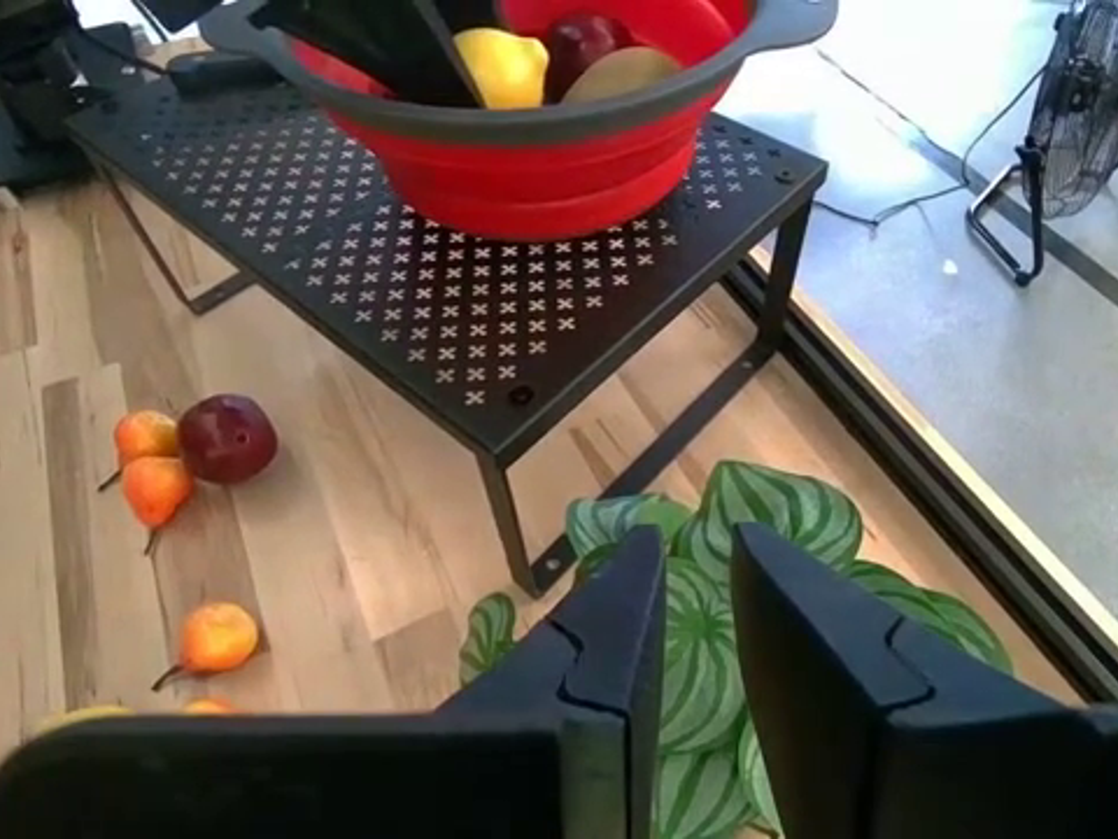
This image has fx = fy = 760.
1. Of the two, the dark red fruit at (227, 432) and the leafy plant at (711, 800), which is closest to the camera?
The leafy plant
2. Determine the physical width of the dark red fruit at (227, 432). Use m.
0.046 m
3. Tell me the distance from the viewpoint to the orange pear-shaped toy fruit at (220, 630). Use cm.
33.8 cm
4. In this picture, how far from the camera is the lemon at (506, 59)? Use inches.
10.9 in
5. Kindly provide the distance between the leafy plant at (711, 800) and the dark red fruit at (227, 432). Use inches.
11.9 in
